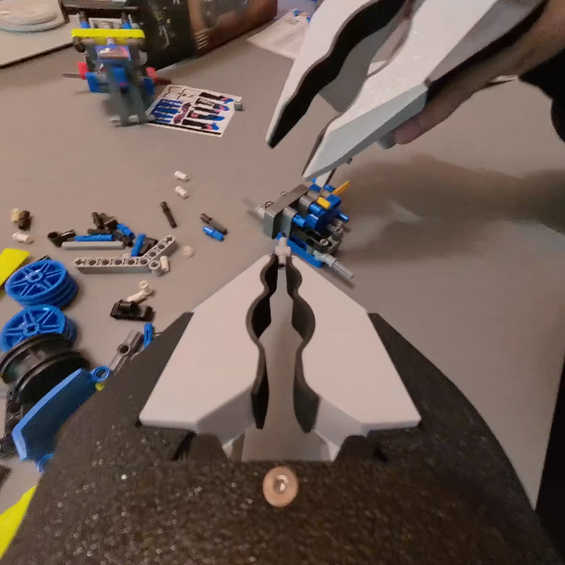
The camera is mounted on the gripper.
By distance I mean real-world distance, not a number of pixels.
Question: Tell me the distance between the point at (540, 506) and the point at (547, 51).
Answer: Approximately 9.1 in

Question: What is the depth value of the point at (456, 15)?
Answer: Approximately 4.7 in

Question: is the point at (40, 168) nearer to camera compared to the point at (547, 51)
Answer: Nope

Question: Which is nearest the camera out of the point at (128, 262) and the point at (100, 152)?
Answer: The point at (128, 262)

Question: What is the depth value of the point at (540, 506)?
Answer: Approximately 5.6 in

